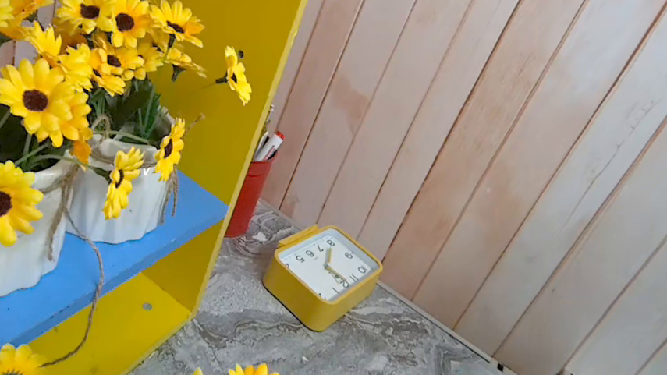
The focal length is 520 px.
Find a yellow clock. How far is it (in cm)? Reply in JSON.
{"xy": [324, 269], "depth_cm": 64.7}
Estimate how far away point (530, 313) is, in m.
0.73
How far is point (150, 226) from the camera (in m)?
0.40
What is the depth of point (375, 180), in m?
0.79
